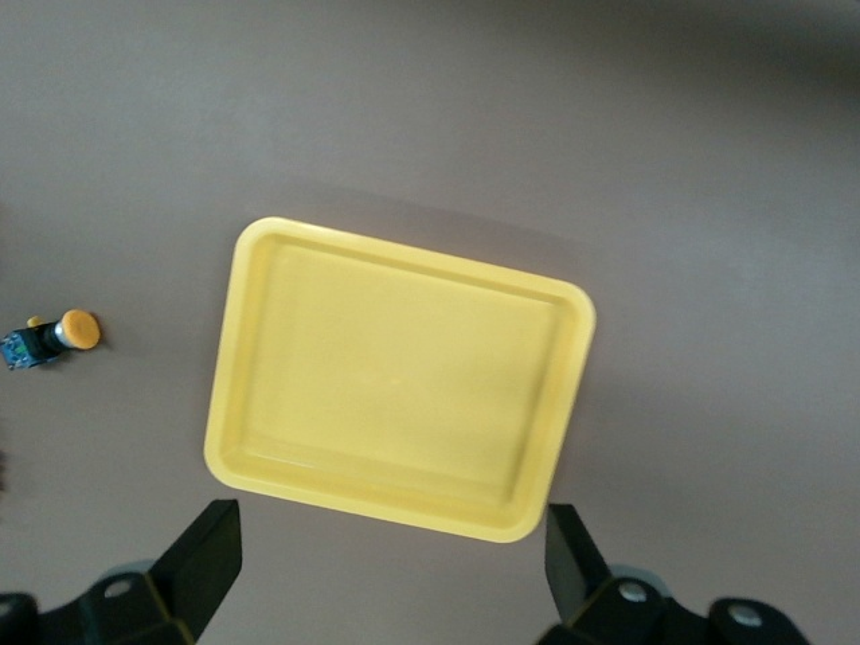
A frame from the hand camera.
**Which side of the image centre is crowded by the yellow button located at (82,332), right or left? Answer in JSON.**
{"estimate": "left"}

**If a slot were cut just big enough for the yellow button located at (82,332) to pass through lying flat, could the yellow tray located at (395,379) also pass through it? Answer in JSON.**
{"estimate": "no"}

